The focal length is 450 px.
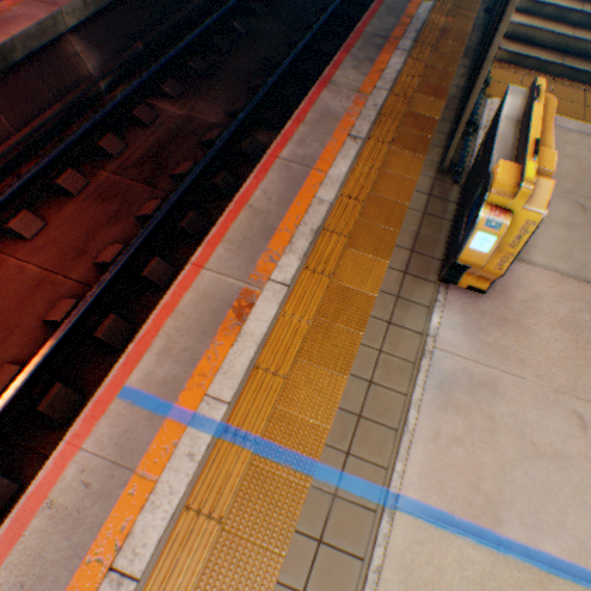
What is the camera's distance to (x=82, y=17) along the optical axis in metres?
8.14

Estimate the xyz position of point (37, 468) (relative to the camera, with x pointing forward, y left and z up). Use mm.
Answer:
(4430, 2594, -1747)

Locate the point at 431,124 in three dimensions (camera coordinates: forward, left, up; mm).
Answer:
(6524, -1936, 2407)

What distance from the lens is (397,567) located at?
3041 millimetres

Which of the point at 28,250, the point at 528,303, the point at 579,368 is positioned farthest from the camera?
the point at 28,250

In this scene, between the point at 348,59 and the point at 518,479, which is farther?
the point at 348,59

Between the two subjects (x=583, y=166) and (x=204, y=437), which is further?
(x=583, y=166)

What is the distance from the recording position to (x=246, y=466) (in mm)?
3401

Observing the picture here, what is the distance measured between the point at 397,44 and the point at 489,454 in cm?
711

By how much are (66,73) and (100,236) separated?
3.61 m

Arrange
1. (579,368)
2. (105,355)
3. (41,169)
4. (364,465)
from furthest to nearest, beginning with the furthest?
(41,169) → (105,355) → (579,368) → (364,465)

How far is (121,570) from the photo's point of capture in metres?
2.92

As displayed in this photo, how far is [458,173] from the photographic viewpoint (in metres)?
5.76

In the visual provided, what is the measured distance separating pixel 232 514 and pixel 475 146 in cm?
560

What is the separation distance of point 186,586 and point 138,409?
1367mm

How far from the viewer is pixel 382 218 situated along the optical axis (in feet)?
17.2

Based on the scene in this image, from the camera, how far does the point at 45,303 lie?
5.63 metres

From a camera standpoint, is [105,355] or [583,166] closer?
[105,355]

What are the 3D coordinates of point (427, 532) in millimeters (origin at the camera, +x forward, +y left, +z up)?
(3196, -969, -1750)

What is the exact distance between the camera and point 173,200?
253 inches

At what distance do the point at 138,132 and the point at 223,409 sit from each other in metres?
6.00

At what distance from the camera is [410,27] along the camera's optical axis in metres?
8.39

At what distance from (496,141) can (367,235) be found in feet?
5.04
